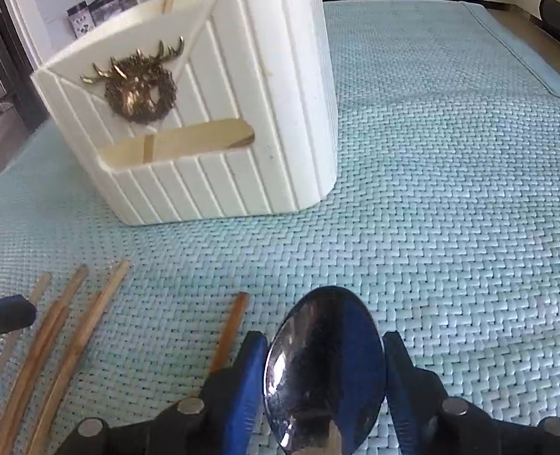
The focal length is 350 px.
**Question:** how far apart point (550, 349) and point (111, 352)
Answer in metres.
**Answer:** ~0.217 m

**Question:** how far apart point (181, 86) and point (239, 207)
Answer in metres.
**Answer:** ~0.079 m

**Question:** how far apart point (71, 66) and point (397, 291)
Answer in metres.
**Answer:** ~0.192 m

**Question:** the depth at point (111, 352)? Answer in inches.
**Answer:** ~6.4 in

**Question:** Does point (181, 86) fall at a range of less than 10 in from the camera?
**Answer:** yes

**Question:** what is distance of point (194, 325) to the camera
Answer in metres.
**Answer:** ~0.164 m

